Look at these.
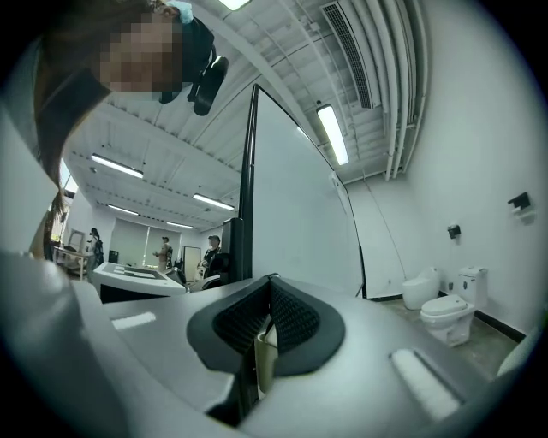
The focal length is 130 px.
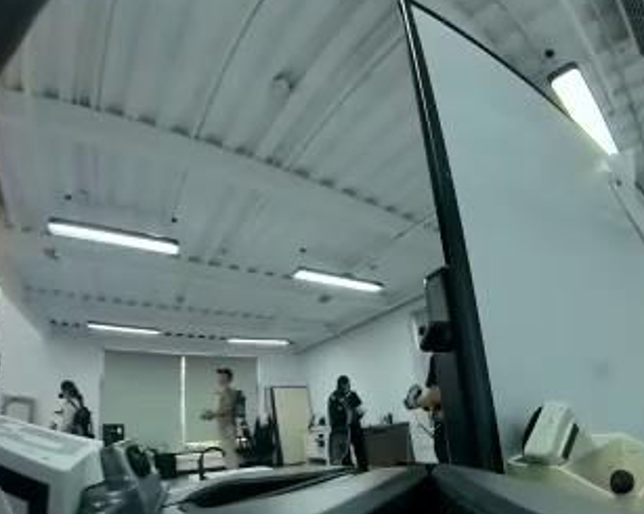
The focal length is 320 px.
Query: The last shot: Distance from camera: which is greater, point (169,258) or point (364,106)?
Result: Point (169,258).
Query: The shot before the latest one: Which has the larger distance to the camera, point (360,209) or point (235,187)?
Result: Point (235,187).
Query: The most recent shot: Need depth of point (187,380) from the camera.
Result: About 5.60 m.
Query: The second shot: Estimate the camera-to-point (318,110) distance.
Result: About 1.98 m.
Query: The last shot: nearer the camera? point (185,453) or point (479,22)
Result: Point (479,22).
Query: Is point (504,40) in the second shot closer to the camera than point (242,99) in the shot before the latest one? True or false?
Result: False.
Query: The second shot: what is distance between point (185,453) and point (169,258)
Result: About 3.77 m.
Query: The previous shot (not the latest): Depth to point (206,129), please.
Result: About 1.48 m.
